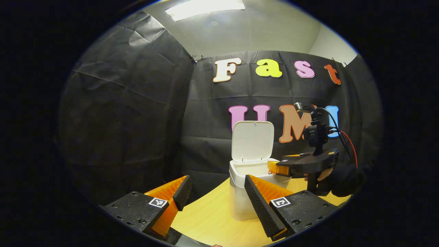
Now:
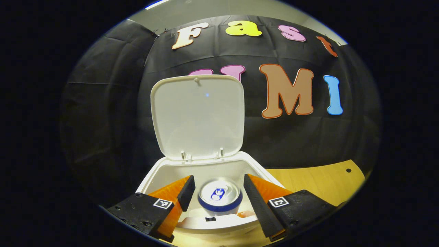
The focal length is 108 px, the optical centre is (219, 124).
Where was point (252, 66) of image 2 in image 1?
[275, 105]
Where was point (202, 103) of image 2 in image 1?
[256, 135]
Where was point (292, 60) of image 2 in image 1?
[302, 98]
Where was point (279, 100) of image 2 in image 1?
[291, 130]
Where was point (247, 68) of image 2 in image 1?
[271, 107]
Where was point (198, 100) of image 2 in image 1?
[255, 133]
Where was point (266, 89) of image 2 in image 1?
[283, 122]
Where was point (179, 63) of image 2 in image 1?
[220, 96]
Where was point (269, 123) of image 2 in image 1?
[284, 145]
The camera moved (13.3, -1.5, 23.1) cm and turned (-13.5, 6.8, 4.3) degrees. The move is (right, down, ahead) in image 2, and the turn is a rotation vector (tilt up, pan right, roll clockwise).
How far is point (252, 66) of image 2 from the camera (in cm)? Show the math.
Same point in image 1: (275, 105)
Lens distortion: too large to triangulate
Depth by eye ≈ 44.7 cm
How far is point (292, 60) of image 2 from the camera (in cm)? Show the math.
Same point in image 1: (302, 98)
Lens distortion: too large to triangulate
Depth by eye ≈ 37.6 cm
